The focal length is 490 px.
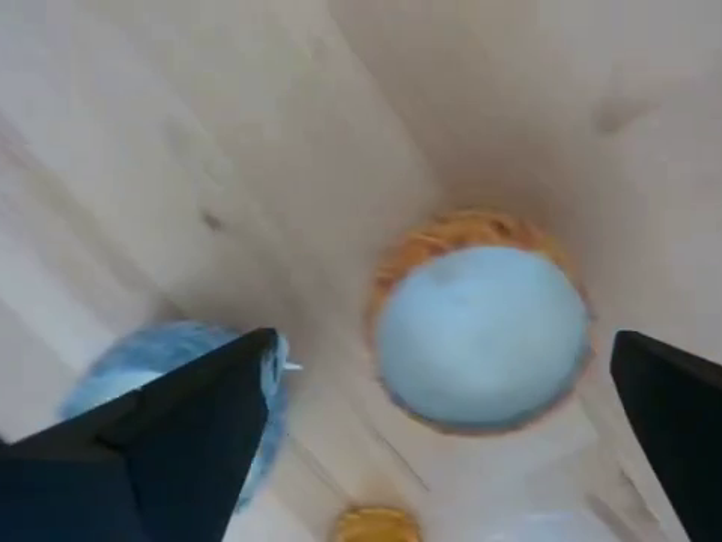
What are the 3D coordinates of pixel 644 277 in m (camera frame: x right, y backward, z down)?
(0.090, -0.147, 0.002)

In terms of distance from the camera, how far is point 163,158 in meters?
0.148

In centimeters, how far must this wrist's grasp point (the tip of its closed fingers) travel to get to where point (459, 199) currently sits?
5.5

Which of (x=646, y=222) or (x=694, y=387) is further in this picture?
(x=646, y=222)

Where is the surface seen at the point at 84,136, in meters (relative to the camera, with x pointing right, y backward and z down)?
(-0.079, -0.148, -0.039)

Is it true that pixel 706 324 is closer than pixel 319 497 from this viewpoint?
Yes

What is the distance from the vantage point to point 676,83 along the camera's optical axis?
0.416 feet

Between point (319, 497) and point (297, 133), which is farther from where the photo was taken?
point (319, 497)

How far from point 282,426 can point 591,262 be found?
0.119 m

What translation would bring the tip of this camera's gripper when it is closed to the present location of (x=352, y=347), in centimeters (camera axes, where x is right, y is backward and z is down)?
(-2.3, -5.7, 0.7)

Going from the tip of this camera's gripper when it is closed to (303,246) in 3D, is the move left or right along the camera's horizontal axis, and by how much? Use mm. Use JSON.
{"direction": "left", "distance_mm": 38}

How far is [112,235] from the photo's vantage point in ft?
0.519

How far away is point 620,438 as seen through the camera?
0.169m

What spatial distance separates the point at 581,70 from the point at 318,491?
0.170 metres

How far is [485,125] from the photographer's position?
5.35 inches

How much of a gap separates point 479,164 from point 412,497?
0.127 metres

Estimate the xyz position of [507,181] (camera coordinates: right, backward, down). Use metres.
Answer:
(0.043, -0.141, -0.026)

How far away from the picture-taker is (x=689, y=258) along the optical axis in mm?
144

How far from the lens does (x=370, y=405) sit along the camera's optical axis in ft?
0.567

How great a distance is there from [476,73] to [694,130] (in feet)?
0.213

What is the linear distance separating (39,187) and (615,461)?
21.4 centimetres

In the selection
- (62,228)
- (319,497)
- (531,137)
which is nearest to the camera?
(531,137)

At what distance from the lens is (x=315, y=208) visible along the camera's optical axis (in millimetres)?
149

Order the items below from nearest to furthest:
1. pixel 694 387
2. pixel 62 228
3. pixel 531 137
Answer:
pixel 694 387 < pixel 531 137 < pixel 62 228

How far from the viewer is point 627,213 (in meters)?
0.141

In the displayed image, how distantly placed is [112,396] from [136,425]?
81 millimetres

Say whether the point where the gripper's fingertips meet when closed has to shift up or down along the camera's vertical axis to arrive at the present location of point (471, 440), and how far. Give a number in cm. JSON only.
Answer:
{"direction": "down", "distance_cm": 4.3}
